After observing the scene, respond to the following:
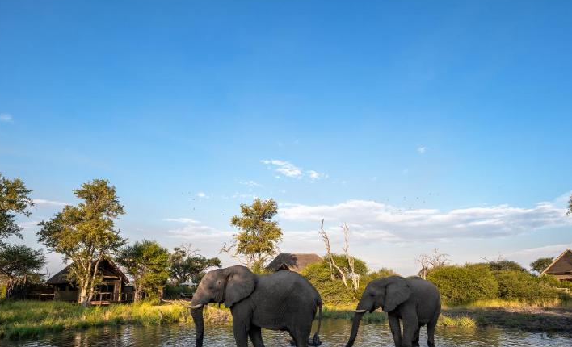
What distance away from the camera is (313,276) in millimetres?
30957

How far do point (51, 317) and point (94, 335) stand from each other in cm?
513

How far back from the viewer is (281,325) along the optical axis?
8342mm

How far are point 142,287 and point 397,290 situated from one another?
3290 cm

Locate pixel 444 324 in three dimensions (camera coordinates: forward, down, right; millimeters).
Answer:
(16679, 6979, 7297)

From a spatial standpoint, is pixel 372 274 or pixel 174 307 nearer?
pixel 174 307

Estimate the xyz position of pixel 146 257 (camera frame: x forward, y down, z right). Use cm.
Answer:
(3739, 872, -1421)

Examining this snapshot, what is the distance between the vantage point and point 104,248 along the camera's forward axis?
3170 cm

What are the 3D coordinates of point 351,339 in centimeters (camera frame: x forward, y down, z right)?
(977, 452, 176)

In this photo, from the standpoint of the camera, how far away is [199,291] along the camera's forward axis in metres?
8.81

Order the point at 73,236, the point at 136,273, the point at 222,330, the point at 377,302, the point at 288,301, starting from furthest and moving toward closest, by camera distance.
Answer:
the point at 136,273 → the point at 73,236 → the point at 222,330 → the point at 377,302 → the point at 288,301

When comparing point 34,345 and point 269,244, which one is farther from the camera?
point 269,244

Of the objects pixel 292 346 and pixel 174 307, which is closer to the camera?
pixel 292 346

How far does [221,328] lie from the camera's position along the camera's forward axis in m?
16.0

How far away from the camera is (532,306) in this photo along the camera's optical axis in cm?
2649

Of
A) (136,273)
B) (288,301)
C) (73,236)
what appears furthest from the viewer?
(136,273)

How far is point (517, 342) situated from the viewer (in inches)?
442

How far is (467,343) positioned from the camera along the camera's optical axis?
36.5 ft

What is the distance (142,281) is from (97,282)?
5.24 meters

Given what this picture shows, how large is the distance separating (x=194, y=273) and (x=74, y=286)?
14790mm

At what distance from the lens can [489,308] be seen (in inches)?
998

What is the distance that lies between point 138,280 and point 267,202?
15.6 metres

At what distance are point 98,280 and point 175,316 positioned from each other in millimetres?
16413
